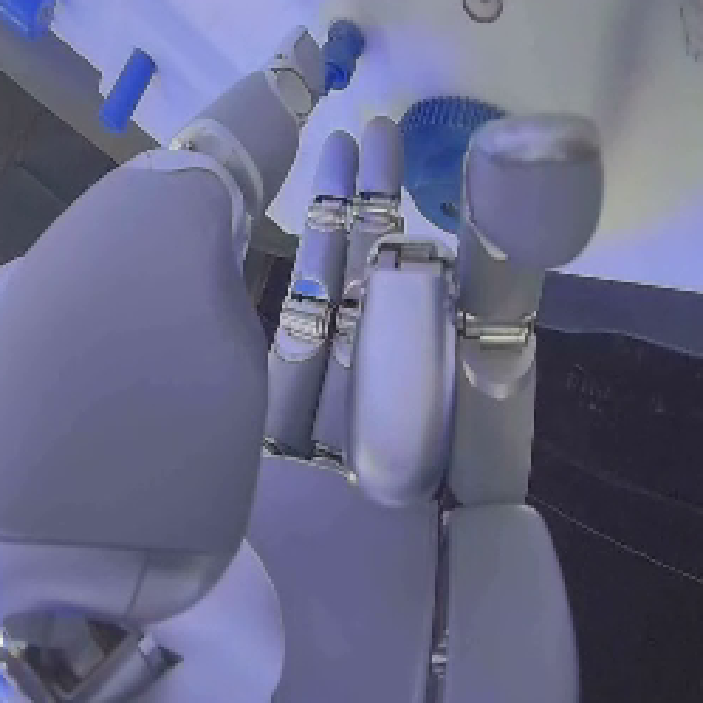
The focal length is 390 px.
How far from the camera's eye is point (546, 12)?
0.08m

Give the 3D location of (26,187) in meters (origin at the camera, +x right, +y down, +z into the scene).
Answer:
(-0.869, -0.322, 0.738)

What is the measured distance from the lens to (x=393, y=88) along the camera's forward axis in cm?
13.3

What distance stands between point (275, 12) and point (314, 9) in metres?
0.02

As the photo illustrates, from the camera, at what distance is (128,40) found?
0.14 m

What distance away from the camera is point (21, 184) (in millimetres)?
726

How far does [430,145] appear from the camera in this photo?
0.14m

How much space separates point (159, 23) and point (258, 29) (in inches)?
2.08

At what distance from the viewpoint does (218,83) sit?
0.518 ft

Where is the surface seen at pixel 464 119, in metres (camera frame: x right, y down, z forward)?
(0.042, -0.060, 0.122)

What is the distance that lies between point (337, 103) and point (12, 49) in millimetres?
452

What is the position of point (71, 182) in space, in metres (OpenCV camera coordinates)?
(-0.768, -0.355, 0.821)

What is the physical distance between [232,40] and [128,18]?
0.06 metres

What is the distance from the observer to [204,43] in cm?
14.1

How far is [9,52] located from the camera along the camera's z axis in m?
0.28

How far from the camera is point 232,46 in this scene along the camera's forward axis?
141 mm

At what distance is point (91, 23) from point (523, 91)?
24.0 cm
